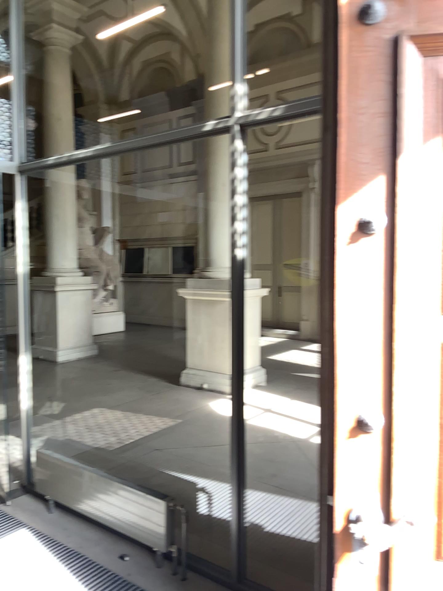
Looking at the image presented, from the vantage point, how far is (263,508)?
3.25 m

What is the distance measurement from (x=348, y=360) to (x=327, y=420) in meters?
0.18

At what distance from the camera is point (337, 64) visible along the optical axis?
4.13ft

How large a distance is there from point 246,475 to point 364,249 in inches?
115

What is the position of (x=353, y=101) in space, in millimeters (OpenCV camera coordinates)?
(340, -482, 1260)

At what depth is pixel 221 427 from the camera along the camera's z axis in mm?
4824

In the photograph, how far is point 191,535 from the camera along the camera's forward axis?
2.97 meters

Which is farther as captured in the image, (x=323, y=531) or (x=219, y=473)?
(x=219, y=473)

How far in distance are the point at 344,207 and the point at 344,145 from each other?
16cm

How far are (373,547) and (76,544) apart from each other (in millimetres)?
2183

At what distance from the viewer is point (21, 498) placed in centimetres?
341

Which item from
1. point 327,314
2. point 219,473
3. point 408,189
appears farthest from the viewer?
point 219,473

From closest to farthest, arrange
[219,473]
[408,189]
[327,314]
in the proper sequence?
[408,189]
[327,314]
[219,473]

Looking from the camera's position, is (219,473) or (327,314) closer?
(327,314)

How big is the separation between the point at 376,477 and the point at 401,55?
1082mm

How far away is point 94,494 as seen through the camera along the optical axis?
9.38ft

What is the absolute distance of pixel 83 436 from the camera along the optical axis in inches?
179

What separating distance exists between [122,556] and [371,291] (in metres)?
2.28

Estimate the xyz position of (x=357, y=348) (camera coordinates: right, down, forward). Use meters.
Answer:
(0.36, 0.16, 1.29)

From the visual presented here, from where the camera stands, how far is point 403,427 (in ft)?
4.19

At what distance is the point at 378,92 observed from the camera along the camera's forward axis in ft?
4.07

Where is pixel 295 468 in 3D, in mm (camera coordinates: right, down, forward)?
(600, 1441, 3934)
